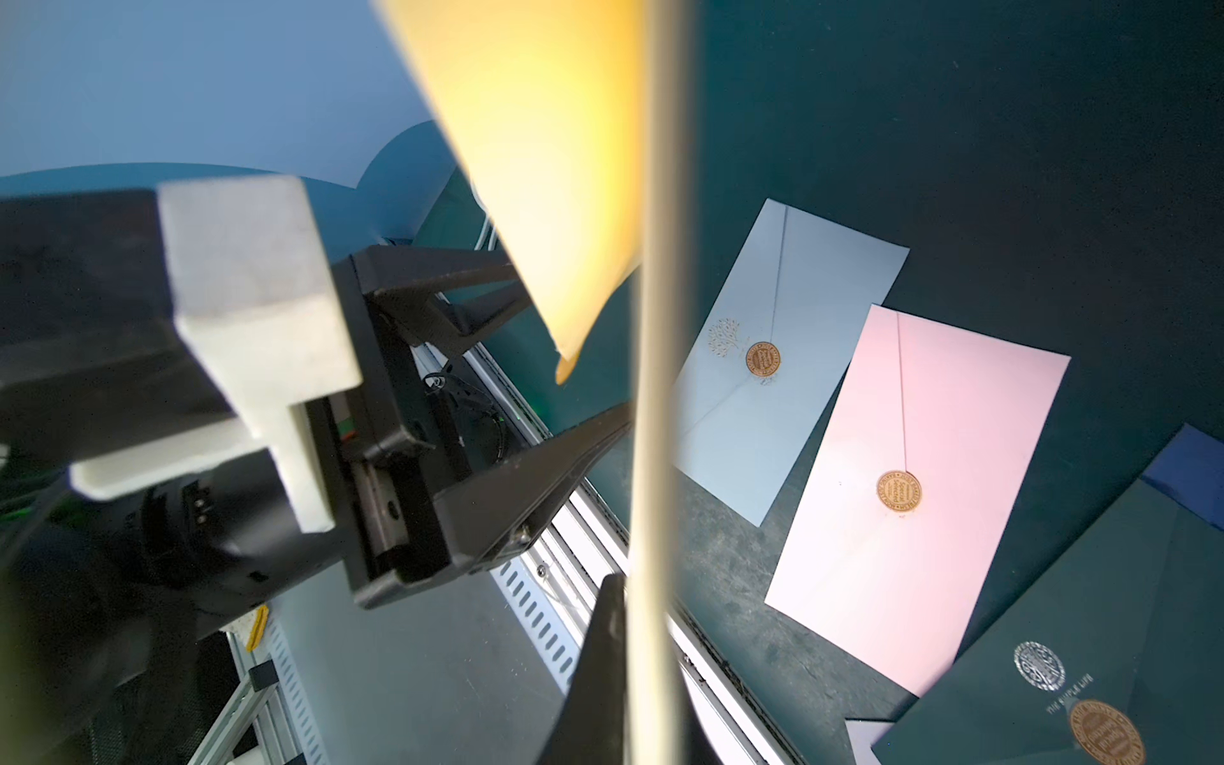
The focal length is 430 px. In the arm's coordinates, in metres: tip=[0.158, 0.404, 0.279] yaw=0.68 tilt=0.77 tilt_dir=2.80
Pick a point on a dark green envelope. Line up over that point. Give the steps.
Dark green envelope: pixel (1115, 628)
Spot straight below the gripper: (772, 486)
Gap right in the image: about 0.177 m
Gap up in the image: about -0.063 m
Image right, in the arm's axes = (cos(yaw), sin(yaw)) = (cos(0.68), sin(0.68)) = (0.778, 0.629)
Image up, in the arm's axes = (-sin(yaw), cos(yaw)) = (-0.629, 0.778)
Move = gap right * image right + gap up * image up = 0.177 * (0.778, 0.629) + (-0.063) * (-0.629, 0.778) = (0.177, 0.062) m
Target = tip + move = (0.158, 0.404) + (0.177, 0.062) = (0.335, 0.466) m
Length of the move = sqrt(0.177^2 + 0.062^2) = 0.188 m
Lined up already (within 0.02 m)? 0.188 >= 0.02, so no
